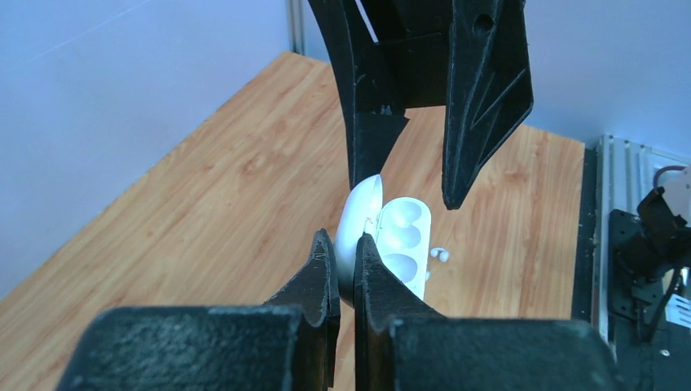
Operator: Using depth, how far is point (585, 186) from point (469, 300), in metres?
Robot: 0.35 m.
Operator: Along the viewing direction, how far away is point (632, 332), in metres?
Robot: 0.48 m.
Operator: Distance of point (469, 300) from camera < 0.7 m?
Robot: Yes.
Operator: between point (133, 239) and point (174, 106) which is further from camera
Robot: Point (174, 106).
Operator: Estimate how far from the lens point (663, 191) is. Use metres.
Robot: 0.44 m.
